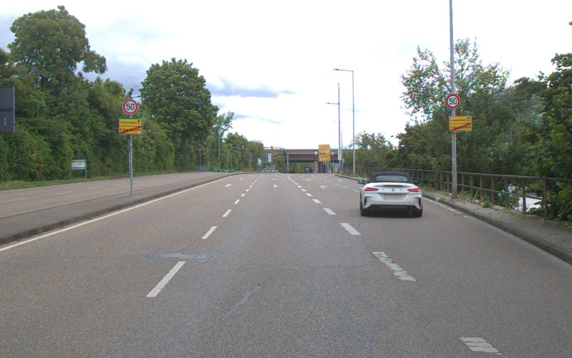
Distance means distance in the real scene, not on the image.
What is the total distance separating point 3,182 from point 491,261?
34.7m

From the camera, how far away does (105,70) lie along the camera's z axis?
58.0 metres

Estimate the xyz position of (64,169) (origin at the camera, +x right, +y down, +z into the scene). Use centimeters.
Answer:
(-1589, -66, 4965)

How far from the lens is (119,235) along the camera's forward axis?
14445 mm

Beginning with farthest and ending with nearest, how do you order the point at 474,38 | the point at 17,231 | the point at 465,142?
the point at 474,38
the point at 465,142
the point at 17,231

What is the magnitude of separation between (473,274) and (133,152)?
6529 cm

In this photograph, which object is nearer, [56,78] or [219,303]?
[219,303]

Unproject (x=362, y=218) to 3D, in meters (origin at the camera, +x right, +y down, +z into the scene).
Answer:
(2.19, 1.07, 19.40)

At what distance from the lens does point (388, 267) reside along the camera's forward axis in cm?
1011

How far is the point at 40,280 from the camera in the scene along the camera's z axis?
350 inches

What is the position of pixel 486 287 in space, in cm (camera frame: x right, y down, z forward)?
(256, 132, 858)

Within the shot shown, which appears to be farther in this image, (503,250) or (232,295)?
(503,250)

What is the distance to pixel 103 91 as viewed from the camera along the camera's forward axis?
57.9 metres

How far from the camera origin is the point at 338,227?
16.6m

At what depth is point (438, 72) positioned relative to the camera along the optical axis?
1478 inches

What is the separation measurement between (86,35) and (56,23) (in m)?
2.51

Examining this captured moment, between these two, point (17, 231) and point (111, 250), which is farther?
point (17, 231)

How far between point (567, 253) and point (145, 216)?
12079 millimetres

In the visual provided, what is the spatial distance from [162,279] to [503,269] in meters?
5.03

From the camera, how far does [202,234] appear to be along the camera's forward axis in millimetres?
14633

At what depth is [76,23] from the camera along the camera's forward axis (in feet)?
186

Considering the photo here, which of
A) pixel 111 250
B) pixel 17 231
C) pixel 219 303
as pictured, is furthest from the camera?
pixel 17 231

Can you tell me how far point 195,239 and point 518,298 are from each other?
24.2 feet
